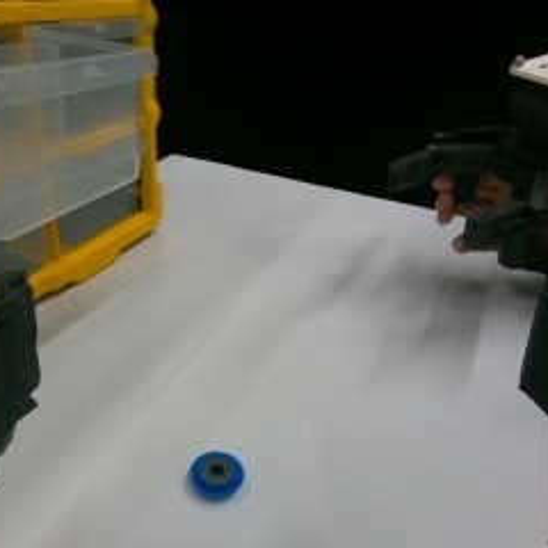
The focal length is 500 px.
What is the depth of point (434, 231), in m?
0.553
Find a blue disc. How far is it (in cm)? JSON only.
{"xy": [218, 473], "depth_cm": 26.7}
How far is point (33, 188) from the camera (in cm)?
24.9
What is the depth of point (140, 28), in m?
0.408
